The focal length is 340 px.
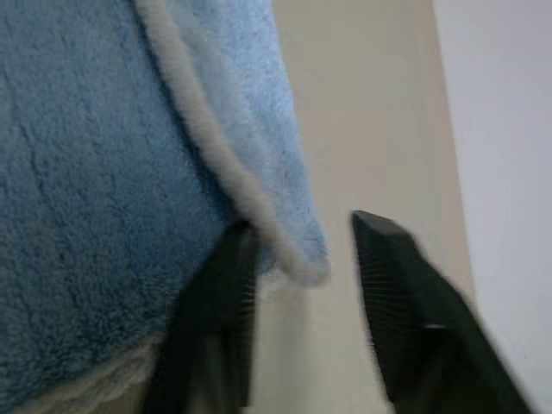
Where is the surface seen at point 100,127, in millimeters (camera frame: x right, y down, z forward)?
(-38, -18, 74)

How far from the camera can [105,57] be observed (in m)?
0.080

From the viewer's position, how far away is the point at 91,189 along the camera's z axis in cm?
7.1

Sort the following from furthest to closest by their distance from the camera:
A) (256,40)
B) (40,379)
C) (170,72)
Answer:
(256,40) > (170,72) > (40,379)

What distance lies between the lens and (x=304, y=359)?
0.401 ft

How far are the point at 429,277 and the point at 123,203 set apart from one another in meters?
0.066

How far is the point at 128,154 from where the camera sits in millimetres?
78

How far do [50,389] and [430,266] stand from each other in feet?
0.250

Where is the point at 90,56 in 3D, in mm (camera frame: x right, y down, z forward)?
(-41, -34, 77)

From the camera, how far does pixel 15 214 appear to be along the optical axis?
0.204 feet

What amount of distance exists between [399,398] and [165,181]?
0.234 feet

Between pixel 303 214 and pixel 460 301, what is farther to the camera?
pixel 303 214

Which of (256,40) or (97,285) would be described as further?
(256,40)

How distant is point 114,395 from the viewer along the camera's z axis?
70 millimetres

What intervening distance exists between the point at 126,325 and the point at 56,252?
0.067 feet

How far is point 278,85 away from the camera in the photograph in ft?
0.435

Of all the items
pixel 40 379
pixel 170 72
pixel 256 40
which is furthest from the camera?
pixel 256 40

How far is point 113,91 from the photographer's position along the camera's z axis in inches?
3.09

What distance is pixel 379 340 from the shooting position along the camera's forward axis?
77 mm

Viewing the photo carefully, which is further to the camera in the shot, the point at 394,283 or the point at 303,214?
the point at 303,214

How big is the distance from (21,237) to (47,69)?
35 mm

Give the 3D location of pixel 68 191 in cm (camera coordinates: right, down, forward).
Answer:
(-4.1, -0.3, 6.8)

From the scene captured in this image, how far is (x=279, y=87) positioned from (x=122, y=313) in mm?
99
